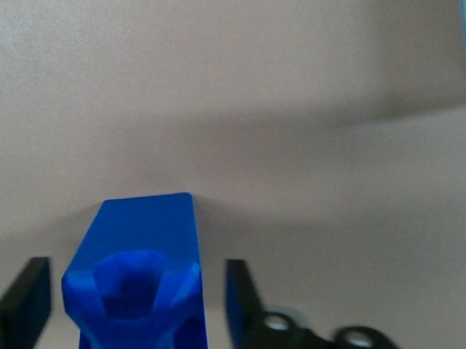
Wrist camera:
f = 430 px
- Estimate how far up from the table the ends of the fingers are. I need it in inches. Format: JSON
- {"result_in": 2.4}
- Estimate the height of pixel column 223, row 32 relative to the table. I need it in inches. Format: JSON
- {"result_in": 0.0}
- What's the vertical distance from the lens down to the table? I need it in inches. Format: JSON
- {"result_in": 8.2}
